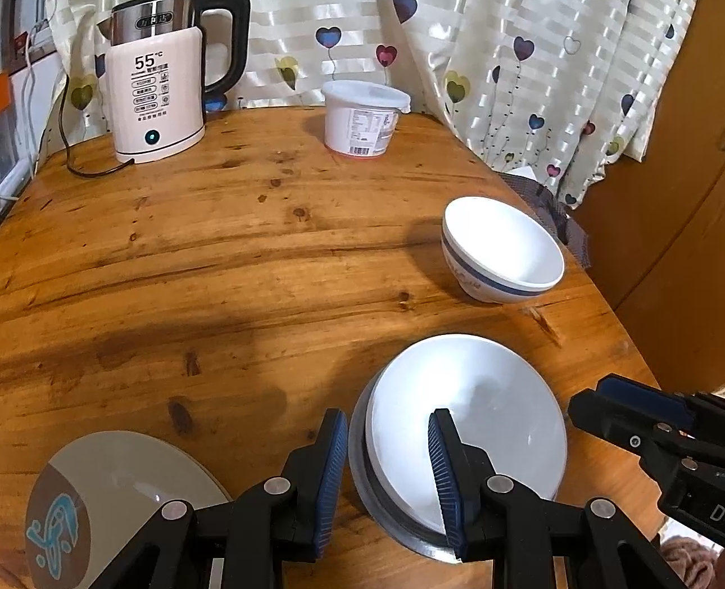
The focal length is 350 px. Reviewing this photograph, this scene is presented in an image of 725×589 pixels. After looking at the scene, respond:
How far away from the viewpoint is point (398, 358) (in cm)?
17.1

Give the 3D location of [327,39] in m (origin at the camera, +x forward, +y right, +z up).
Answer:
(0.514, -0.073, 0.478)

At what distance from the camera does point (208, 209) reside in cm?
32.5

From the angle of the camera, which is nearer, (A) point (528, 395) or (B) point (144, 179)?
(A) point (528, 395)

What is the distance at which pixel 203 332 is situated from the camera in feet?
0.761

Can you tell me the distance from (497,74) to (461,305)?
590 mm

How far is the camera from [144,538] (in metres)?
0.050

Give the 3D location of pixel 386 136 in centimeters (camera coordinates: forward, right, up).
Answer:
(42.7, 2.9, 21.2)

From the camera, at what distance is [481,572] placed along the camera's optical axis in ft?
0.488

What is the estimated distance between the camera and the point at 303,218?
335mm

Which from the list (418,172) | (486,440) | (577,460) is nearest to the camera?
(486,440)

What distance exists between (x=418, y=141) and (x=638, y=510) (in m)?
0.570

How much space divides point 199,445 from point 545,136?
103.0 centimetres

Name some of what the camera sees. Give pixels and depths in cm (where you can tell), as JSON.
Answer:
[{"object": "blue band", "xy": [484, 275]}, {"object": "white lidded tub", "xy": [362, 118], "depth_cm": 39.1}, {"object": "kettle", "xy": [159, 84], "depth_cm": 31.8}, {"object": "round wooden table", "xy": [218, 270], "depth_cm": 27.4}, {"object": "blue design", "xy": [57, 536]}, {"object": "steel bowl", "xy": [387, 508], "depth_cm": 13.8}]

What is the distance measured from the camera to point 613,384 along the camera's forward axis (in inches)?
5.62

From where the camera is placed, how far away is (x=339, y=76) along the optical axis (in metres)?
0.584

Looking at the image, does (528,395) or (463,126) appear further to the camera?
(463,126)

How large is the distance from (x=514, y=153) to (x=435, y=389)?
0.923 metres
